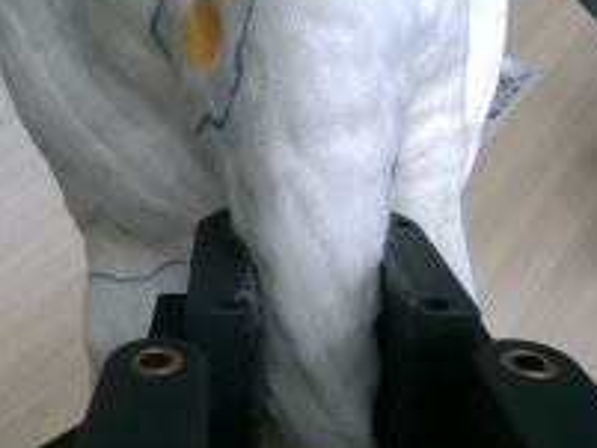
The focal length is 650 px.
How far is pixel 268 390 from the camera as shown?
0.089 metres

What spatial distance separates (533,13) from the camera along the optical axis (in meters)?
0.483

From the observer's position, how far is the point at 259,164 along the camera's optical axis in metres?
0.083

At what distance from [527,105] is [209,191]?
390 mm

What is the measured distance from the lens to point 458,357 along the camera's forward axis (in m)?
0.078

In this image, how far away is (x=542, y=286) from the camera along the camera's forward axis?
1.310 ft

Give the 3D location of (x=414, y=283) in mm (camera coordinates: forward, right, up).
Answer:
(82, 14, -7)

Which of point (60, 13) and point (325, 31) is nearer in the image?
point (325, 31)

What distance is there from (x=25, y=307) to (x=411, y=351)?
0.776 ft

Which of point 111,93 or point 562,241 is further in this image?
point 562,241

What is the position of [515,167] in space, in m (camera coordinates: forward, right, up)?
(0.424, 0.138, 0.036)

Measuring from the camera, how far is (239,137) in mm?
83

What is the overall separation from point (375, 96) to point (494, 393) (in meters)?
0.038

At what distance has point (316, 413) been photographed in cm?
8.8

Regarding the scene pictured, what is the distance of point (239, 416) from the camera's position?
0.259 ft

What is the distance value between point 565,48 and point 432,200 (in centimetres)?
42.8

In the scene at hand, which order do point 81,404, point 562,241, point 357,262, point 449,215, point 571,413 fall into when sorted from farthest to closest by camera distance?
point 562,241
point 81,404
point 449,215
point 357,262
point 571,413

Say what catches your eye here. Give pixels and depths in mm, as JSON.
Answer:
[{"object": "cloth", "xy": [271, 132], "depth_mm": 81}]
